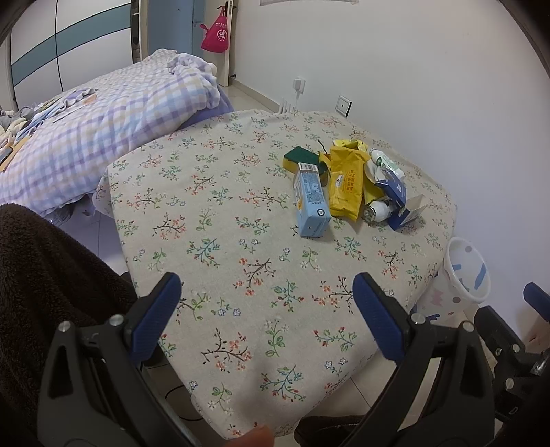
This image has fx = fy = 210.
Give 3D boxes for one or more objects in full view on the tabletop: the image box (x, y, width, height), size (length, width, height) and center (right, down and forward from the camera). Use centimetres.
- light blue carton: [293, 163, 38, 74], [11.2, 3.7, 5.3], [5.0, -3.4, 32.4] cm

